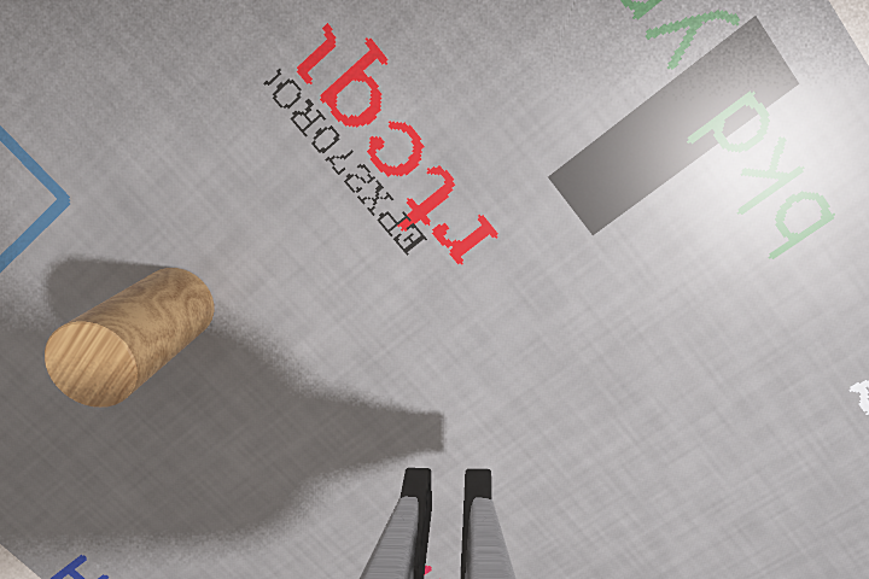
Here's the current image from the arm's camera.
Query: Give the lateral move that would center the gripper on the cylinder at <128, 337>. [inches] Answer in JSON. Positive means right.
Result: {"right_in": -2.9}
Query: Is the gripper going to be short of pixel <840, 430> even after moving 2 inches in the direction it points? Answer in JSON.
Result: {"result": false}
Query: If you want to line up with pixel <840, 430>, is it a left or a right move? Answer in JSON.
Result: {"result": "right"}
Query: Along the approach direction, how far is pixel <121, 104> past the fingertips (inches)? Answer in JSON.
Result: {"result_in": 1.3}
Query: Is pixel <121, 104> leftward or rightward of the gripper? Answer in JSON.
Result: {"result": "left"}
